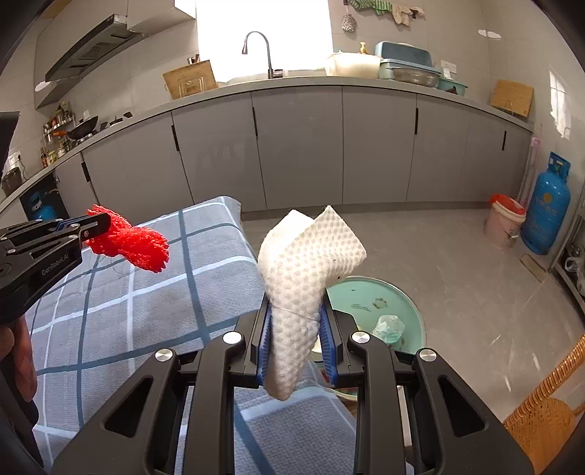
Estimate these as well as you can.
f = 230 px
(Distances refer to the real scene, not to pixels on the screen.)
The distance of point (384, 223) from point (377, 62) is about 88 centimetres.
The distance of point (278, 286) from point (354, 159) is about 112 centimetres.
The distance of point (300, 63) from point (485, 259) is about 167 centimetres.
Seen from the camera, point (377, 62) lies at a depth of 79 centimetres.
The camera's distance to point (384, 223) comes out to 120 centimetres.
